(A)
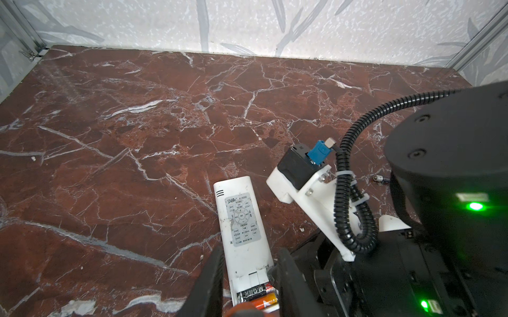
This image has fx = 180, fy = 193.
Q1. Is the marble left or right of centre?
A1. left

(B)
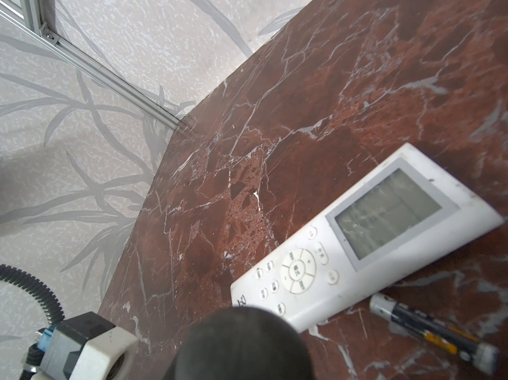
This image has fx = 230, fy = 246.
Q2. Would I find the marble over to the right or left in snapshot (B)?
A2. right

